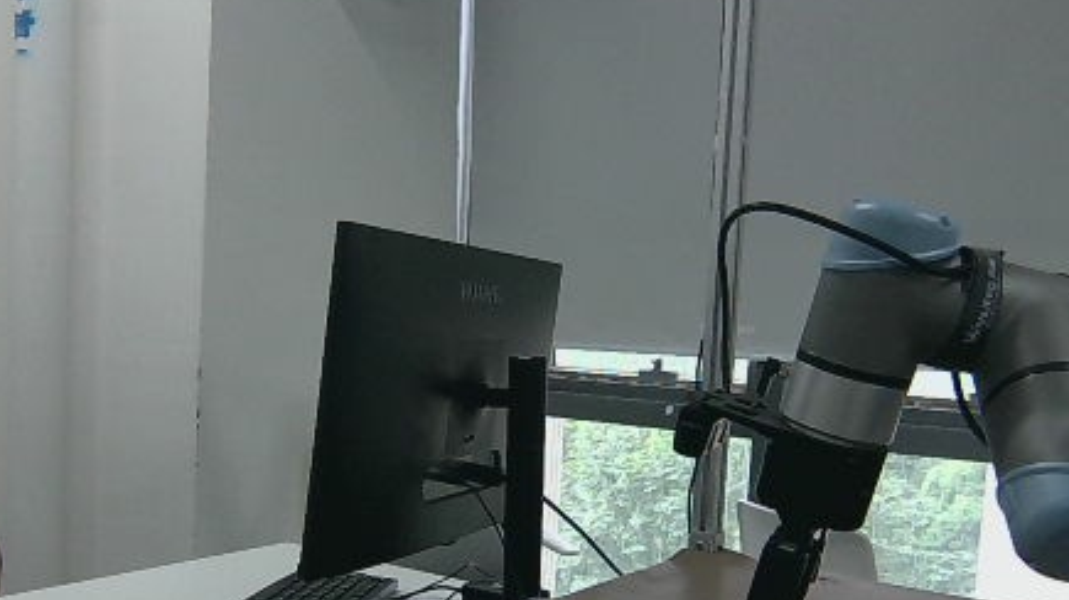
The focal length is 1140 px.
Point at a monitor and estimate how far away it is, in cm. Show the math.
Position in the image: (426, 458)
Opposite edges: (421, 548), (455, 243)
Apparent size = √((455 − 421)² + (548 − 243)²) = 307 px
Real size ≈ 31.1 cm
Distance = focal length × real size / apparent size = 1140 × 31.1 / 307 = 115.5 cm
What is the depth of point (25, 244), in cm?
242.1
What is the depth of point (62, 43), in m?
2.411
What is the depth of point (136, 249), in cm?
239.4
